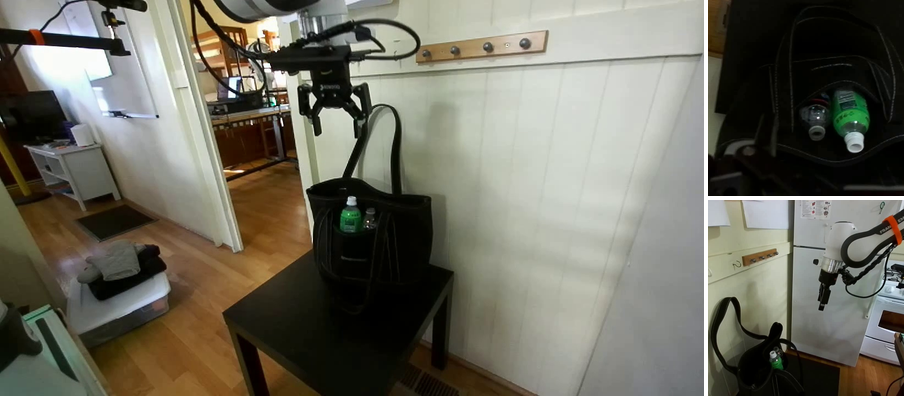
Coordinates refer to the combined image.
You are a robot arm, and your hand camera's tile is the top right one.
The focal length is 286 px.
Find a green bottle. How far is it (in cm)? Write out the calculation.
Position in the image: (851, 115)
Endpoints: (832, 121), (869, 121)
Size in pixels = 869 - 832 = 37 px
Physical size ≈ 6.4 cm
Distance = focal length × physical size / size in pixels = 286 × 6.4 / 37 = 49.5 cm
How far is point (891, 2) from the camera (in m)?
0.66
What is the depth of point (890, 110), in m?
0.49
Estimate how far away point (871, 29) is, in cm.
58.1
